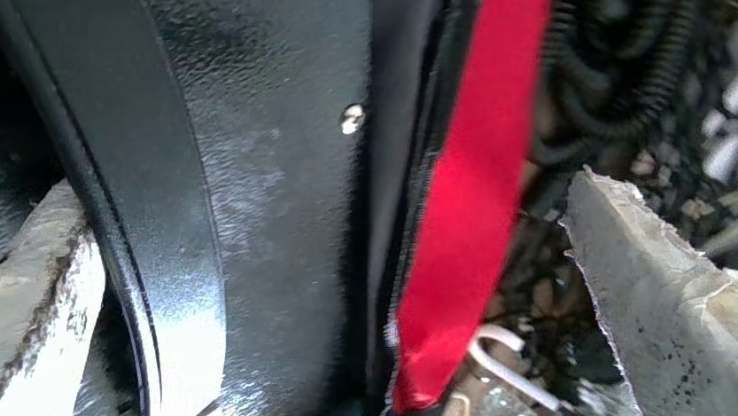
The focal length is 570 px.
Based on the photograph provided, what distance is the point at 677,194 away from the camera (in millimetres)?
622

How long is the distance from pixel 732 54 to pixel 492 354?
0.38 metres

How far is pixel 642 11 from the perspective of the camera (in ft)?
1.46

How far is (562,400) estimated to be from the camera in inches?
23.34

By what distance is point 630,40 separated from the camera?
0.45 m

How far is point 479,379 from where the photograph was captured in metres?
0.68

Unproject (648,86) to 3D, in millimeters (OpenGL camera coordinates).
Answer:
(220, 96, -486)

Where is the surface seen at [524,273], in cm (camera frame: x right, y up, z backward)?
(15.7, -6.8, -61.0)

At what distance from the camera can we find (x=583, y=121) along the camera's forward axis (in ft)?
1.63

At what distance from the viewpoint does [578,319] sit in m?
0.72

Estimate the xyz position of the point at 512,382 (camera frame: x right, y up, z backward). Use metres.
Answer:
(0.151, -0.186, -0.628)

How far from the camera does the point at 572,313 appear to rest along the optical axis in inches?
27.99

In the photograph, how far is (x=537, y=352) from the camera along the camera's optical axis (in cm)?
67.0
